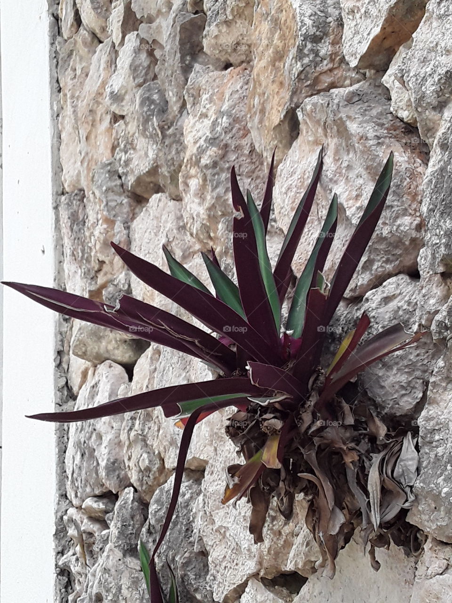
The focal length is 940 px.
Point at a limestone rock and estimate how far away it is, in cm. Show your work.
Location: (355, 181)
Opposite edges: (335, 90), (377, 284)
Size in pixels = √((377 - 335)² + (284 - 90)²) = 198 px
True size ≈ 24.8 cm
Depth = focal length · true size / size in pixels = 940 · 24.8 / 198 = 117.7 cm
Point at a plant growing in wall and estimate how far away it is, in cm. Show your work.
Location: (272, 378)
Opposite edges: (204, 256), (377, 566)
Size in pixels = √((377 - 204)² + (566 - 256)²) = 355 px
True size ≈ 40.9 cm
Depth = focal length · true size / size in pixels = 940 · 40.9 / 355 = 108.3 cm
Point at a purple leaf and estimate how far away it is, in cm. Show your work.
Location: (160, 400)
Opposite edges: (28, 417), (262, 389)
Size in pixels = √((262 - 28)² + (417 - 389)²) = 236 px
True size ≈ 26.4 cm
Depth = focal length · true size / size in pixels = 940 · 26.4 / 236 = 105.2 cm
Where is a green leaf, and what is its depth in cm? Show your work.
Location: (310, 272)
Opposite edges: (293, 335), (336, 195)
Size in pixels = √((336 - 293)² + (335 - 195)²) = 146 px
True size ≈ 17.9 cm
Depth = focal length · true size / size in pixels = 940 · 17.9 / 146 = 115.2 cm
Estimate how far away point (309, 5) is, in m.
1.26
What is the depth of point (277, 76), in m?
1.31
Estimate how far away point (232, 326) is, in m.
1.08
